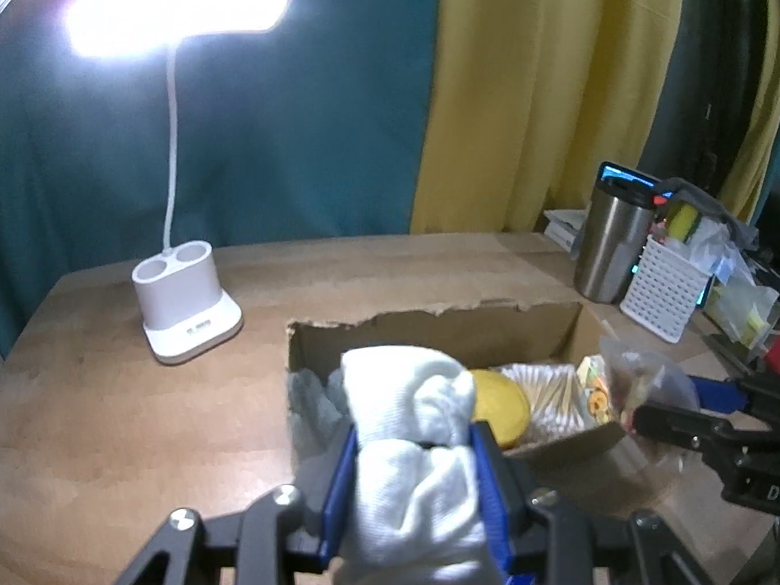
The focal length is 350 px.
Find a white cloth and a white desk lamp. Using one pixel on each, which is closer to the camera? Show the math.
White cloth: at (415, 395), depth ~ 11.4 cm
White desk lamp: at (188, 314), depth ~ 31.0 cm
Comparison: 11.4 < 31.0
Answer: white cloth
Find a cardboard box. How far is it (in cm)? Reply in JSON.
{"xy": [489, 335], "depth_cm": 29.5}
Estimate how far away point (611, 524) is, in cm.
6.9
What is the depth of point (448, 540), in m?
0.089
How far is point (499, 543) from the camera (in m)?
0.071
